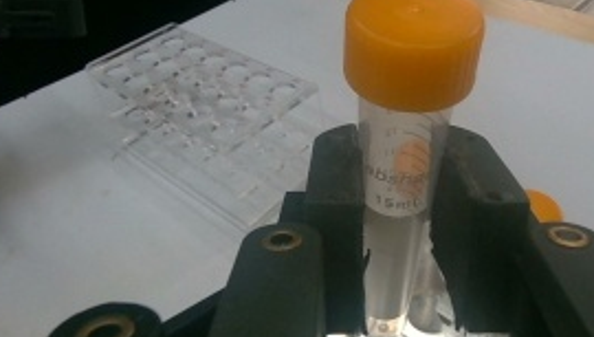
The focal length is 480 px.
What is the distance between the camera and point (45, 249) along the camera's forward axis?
339 millimetres

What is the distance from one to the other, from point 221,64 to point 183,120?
0.057 metres

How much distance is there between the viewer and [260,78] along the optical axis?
12.81 inches

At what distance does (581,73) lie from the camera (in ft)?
1.276

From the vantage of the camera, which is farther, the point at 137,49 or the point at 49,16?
the point at 137,49

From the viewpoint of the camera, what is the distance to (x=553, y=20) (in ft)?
1.626

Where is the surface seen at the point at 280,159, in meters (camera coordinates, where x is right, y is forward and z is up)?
(-0.010, 0.322, 0.006)

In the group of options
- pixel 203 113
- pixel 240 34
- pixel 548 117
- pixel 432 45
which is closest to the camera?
pixel 432 45

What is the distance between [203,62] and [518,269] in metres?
0.309

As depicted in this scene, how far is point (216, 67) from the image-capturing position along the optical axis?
0.342 meters

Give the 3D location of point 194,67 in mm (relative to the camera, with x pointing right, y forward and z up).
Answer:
(-70, 348, 71)

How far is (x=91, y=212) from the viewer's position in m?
0.358

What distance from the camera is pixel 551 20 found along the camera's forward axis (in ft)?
1.628

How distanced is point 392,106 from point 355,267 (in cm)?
2.7

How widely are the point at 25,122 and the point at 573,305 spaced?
486 millimetres

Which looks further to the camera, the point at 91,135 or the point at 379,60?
the point at 91,135

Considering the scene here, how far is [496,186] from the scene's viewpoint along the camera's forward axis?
7.5 cm

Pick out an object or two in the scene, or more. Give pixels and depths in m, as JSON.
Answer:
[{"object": "tube", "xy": [403, 157], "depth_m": 0.076}]
